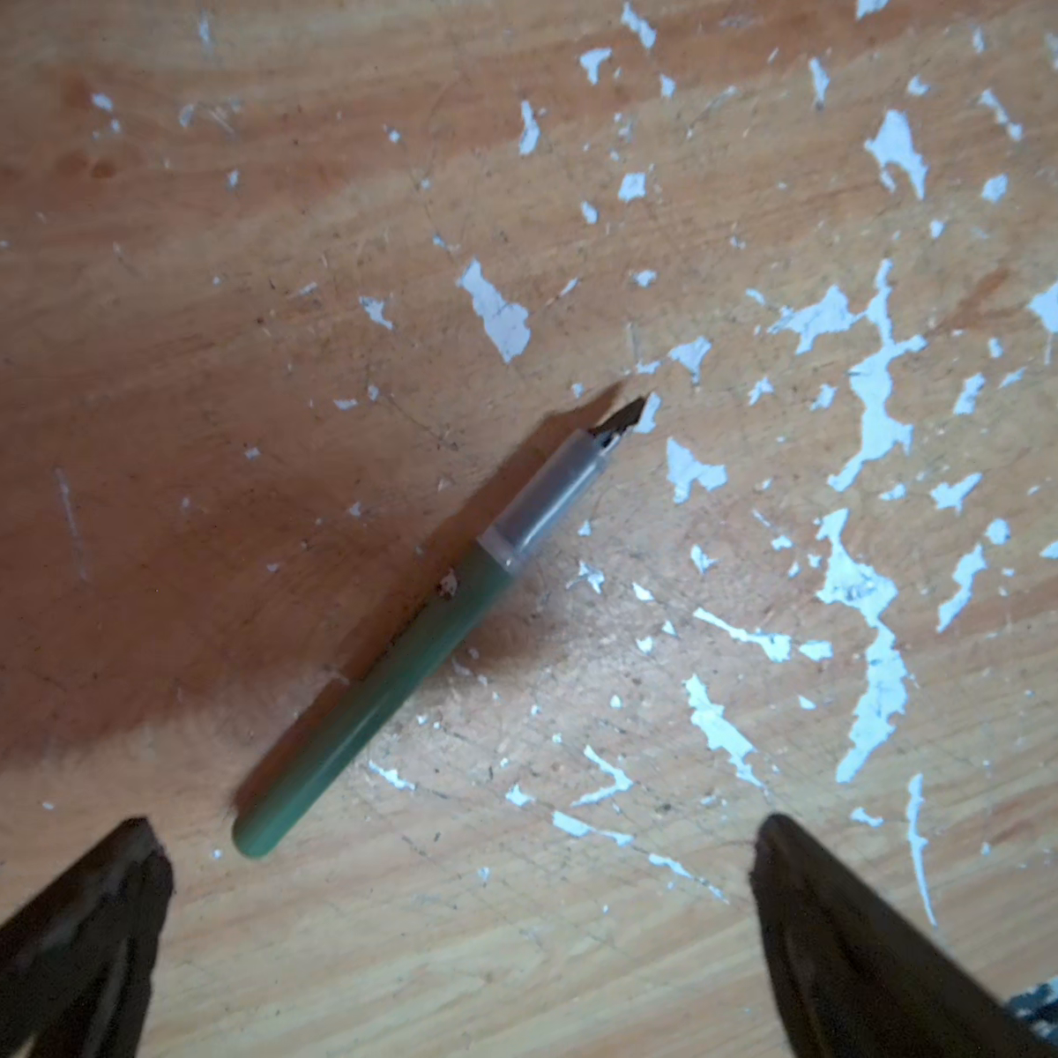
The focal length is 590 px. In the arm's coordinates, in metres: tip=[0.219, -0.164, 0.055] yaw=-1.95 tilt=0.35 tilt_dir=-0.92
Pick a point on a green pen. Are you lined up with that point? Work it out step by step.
Green pen: pixel (396, 659)
Spot straight below the gripper: (414, 716)
Offset right in the image ≈ -0.004 m
Offset up in the image ≈ 0.017 m
Image right, in the arm's axes = (cos(yaw), sin(yaw)) = (cos(-1.95), sin(-1.95)) = (-0.370, -0.929)
Image up, in the arm's axes = (-sin(yaw), cos(yaw)) = (0.929, -0.370)
Move = offset right · image right + offset up · image up = -0.004 · (-0.370, -0.929) + 0.017 · (0.929, -0.370) = (0.017, -0.003) m
New position = tip + move = (0.219, -0.164) + (0.017, -0.003) = (0.236, -0.167) m
Length of the move = √(0.017² + (-0.003)²) = 0.017 m
Lined up (within 0.02 m)? 0.017 < 0.02, so yes
